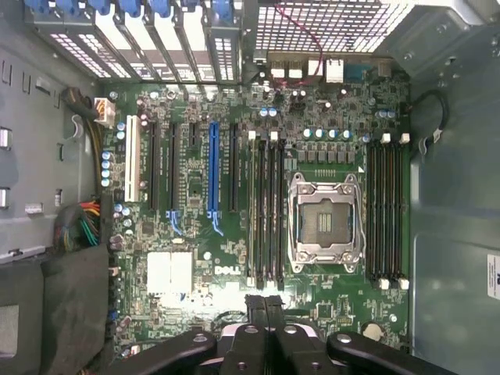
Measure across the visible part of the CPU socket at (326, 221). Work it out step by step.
Actual size ~ 8.5 cm
Opposite edges: (326, 263), (327, 182)
Size in the image = sqrt((327 - 326)**2 + (263 - 182)**2) = 81 px
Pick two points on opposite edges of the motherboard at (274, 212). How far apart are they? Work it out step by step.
Actual size ~ 30.8 cm
Opposite edges: (114, 215), (407, 210)
Size in the image = sqrt((407 - 114)**2 + (215 - 210)**2) = 293 px
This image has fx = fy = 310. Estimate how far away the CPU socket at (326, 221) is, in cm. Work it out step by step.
Depth = focal length * actual size / size in the image = 310 * 8.5 / 81 = 32.5 cm
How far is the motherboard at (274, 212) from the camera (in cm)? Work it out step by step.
Depth = focal length * actual size / size in the image = 310 * 30.8 / 293 = 32.6 cm
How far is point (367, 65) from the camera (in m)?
0.315
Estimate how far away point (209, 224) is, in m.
0.324
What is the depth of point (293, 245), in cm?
32.4
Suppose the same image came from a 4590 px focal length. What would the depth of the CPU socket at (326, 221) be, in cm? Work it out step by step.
Depth = focal length * actual size / size in the image = 4590 * 8.5 / 81 = 481.7 cm
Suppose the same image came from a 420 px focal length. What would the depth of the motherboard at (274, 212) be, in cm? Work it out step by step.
Depth = focal length * actual size / size in the image = 420 * 30.8 / 293 = 44.2 cm
